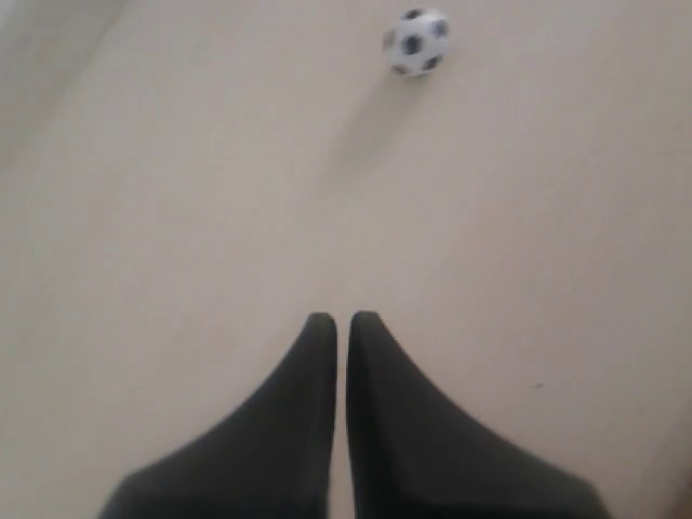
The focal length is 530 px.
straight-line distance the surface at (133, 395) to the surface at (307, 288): 5.5 inches.
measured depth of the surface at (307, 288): 12.7 inches.
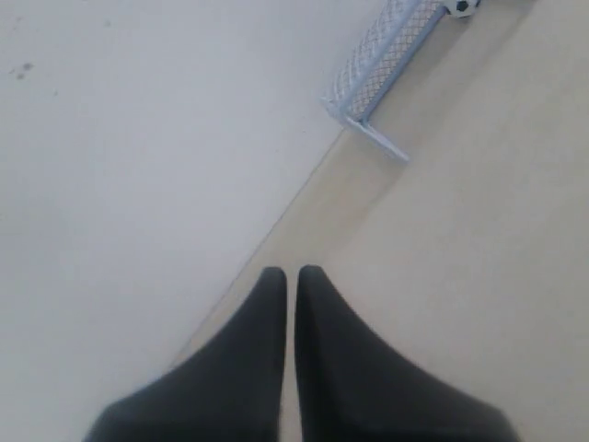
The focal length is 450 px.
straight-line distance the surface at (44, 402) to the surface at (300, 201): 16.5 inches.
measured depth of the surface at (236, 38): 16.6 inches.
